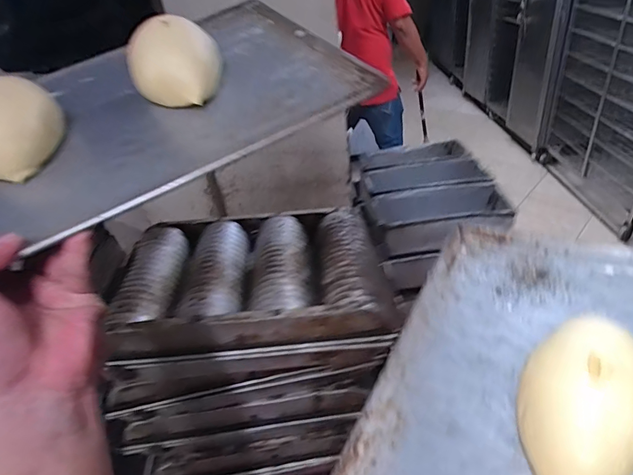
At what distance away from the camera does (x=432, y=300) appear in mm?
390

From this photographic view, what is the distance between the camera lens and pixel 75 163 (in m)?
0.39

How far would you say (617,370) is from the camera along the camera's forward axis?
0.25 metres

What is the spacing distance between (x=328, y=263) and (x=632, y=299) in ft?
1.22

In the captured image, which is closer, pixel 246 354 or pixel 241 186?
pixel 246 354

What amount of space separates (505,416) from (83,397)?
0.30 metres

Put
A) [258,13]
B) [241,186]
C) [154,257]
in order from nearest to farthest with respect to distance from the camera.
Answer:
[258,13] → [154,257] → [241,186]

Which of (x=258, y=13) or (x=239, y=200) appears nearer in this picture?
(x=258, y=13)

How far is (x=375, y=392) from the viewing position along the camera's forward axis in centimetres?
34.1

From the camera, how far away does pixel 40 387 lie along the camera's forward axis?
0.26 meters

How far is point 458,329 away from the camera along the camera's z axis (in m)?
0.37

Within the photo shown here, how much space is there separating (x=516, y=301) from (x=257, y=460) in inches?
21.22

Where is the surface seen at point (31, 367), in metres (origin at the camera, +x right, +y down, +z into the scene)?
(-0.171, 0.079, 0.257)

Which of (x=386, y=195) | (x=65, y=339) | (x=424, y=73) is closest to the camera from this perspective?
(x=65, y=339)

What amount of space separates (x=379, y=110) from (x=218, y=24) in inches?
79.89

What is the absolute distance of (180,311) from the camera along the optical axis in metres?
0.56

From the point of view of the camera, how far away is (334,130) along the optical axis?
1103 millimetres

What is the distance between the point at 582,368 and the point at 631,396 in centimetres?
2.8

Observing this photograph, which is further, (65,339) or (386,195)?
(386,195)

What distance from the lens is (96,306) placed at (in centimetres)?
29.4

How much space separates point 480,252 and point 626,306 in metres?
0.13

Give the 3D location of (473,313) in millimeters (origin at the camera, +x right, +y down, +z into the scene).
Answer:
(144, 69, 375)

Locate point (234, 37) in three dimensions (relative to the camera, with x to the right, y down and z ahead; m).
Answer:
(-0.091, -0.226, 0.478)
